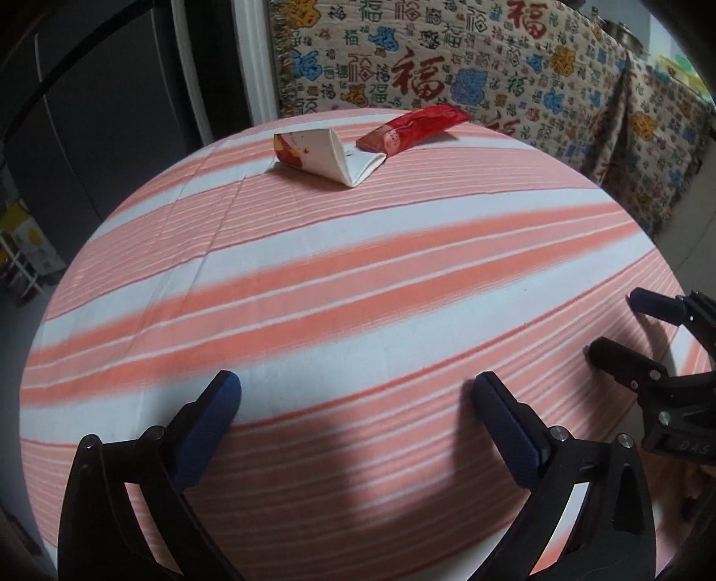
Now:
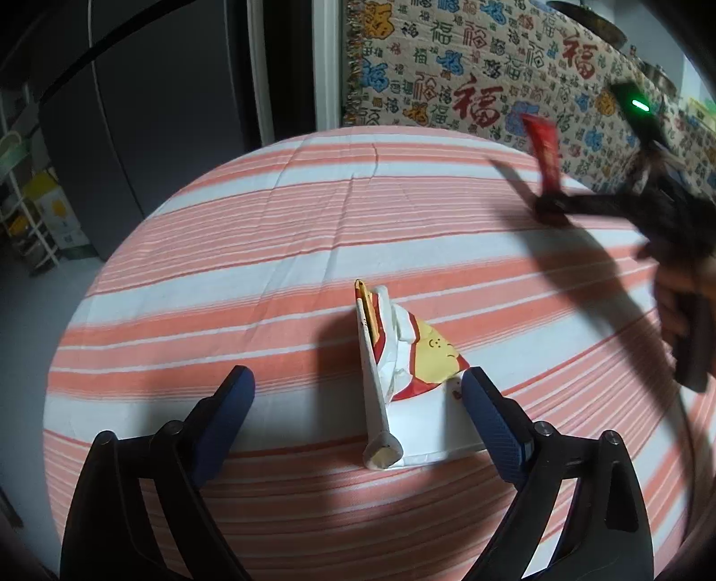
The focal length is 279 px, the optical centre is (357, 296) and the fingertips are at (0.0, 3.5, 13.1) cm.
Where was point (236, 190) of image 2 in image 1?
[149, 208]
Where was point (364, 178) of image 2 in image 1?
[255, 176]
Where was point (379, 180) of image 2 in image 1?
[268, 175]
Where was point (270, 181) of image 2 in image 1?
[175, 195]
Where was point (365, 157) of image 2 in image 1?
[264, 154]
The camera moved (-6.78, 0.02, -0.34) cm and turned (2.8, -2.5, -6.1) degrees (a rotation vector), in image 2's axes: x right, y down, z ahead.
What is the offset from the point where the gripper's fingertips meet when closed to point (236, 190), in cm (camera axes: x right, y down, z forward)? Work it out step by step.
Match in image 1: (149, 208)
Lens distortion: too large to triangulate
Depth: about 19.8 cm
Right of the camera: about -9.7 cm
Down from the camera: about -8.6 cm
From the fingertips = (right, down, depth) - fingertips = (-9.7, -8.6, 19.8) - (0.0, 3.5, 13.1) = (-9.7, -12.1, 6.7) cm
Between the fingers? no
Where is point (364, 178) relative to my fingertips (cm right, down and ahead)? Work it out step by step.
Match in image 1: (255, 176)
Lens distortion: too large to triangulate
Depth: about 20.8 cm
Right of the camera: about 0.6 cm
Down from the camera: about -9.4 cm
From the fingertips = (right, down, depth) - fingertips = (0.6, -9.4, 20.8) - (0.0, 3.5, 13.1) = (0.6, -12.9, 7.7) cm
Between the fingers? no
